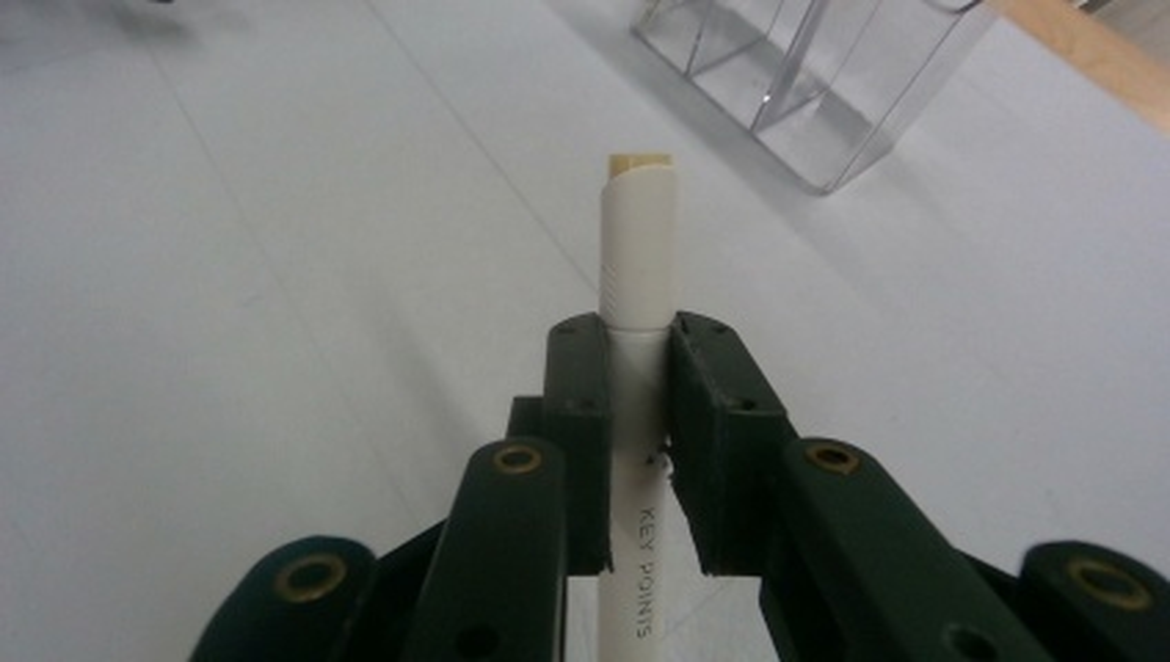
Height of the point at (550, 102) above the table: 0.0 cm.
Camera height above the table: 18.7 cm.
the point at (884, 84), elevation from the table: 6.0 cm.
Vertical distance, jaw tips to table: 8.6 cm.
